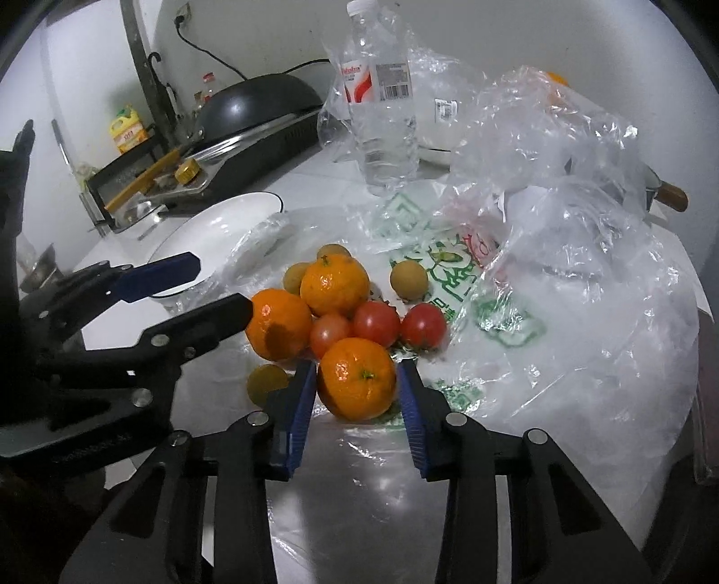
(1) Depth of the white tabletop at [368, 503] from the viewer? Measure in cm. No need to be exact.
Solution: About 10 cm.
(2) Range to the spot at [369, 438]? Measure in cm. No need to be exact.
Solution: About 13 cm.
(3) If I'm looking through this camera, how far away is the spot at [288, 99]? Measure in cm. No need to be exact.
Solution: About 42 cm.
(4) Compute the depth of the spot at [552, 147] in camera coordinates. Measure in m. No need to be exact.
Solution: About 0.13 m.
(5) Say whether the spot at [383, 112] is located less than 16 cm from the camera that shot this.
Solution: No.
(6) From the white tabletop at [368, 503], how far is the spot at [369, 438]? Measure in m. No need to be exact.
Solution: About 0.04 m.
